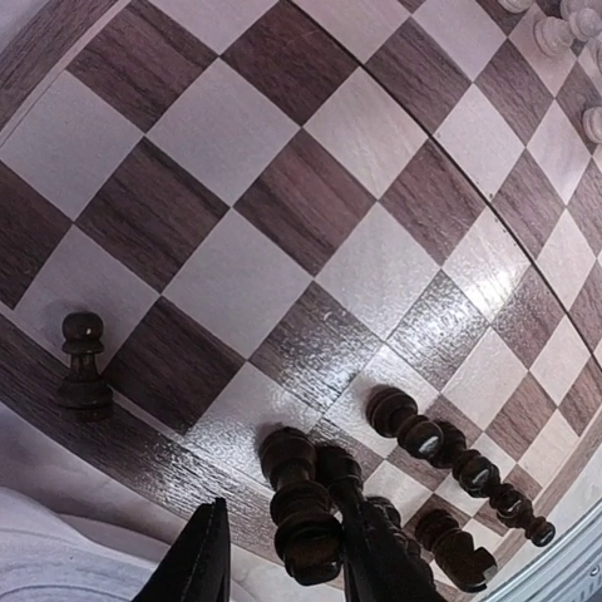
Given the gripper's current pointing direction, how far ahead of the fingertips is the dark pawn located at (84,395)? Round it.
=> Approximately 0.02 m.
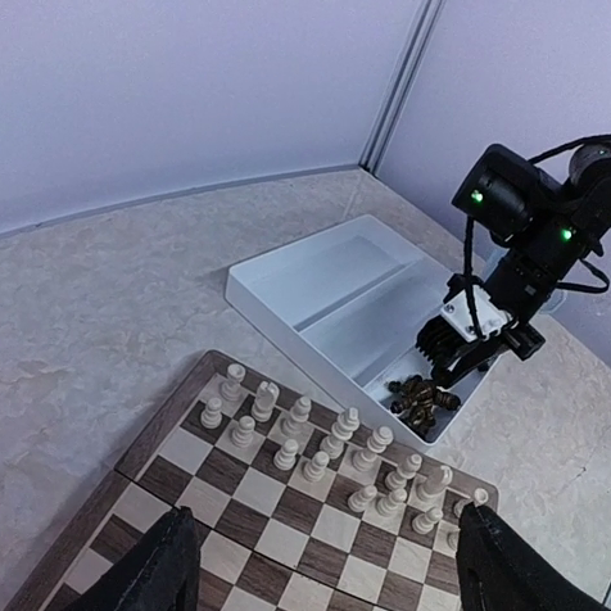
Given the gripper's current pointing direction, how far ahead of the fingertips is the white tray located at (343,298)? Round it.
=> Approximately 0.42 m.
